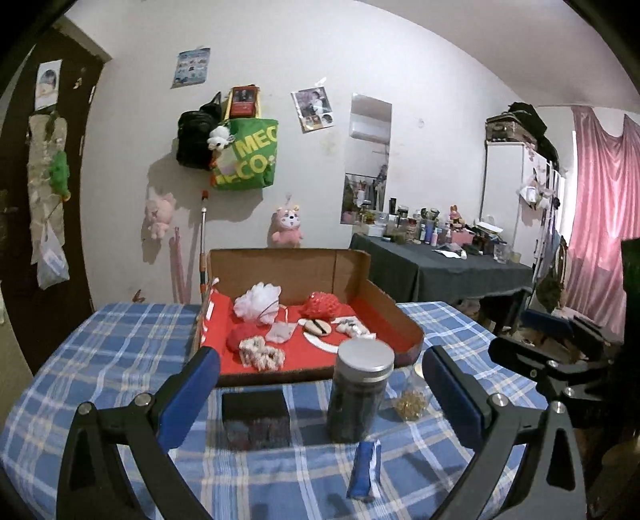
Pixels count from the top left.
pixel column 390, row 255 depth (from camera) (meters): 1.14
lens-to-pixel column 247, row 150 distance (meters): 1.03
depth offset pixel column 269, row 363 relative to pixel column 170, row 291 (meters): -1.00
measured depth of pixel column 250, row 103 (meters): 1.02
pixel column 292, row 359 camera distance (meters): 0.39
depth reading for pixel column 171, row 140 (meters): 1.05
